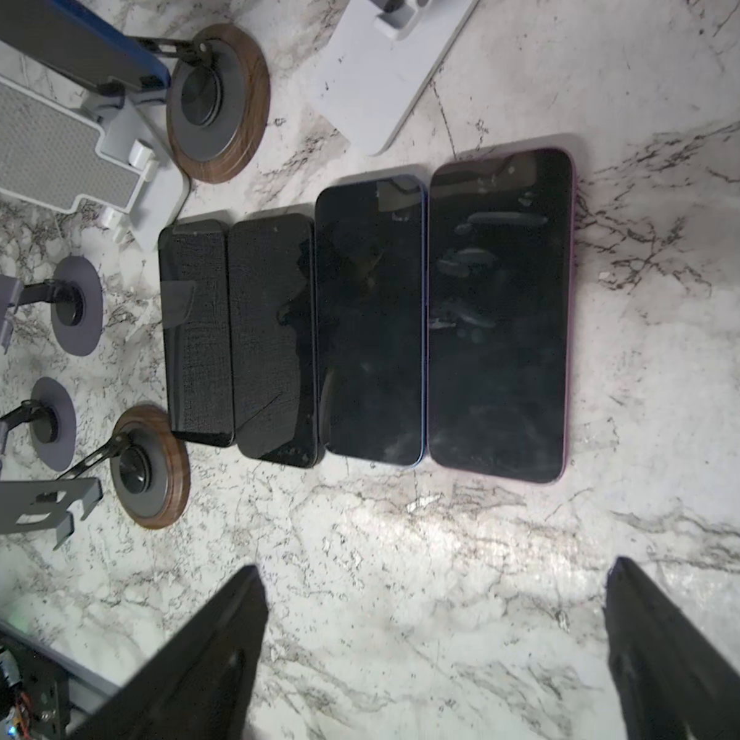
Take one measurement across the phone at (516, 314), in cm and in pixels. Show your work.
Real size ≈ 6.9 cm
Opposite edges: (429, 312), (569, 316)
Apparent size = √((569 − 429)² + (316 − 312)²) = 140 px
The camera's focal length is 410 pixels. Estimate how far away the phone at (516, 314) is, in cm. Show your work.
Distance = focal length × real size / apparent size = 410 × 6.9 / 140 = 20.2 cm
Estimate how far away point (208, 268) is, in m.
0.283
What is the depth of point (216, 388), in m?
0.287
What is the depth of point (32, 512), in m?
0.269
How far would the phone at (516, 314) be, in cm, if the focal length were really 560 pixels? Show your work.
Distance = focal length × real size / apparent size = 560 × 6.9 / 140 = 27.6 cm
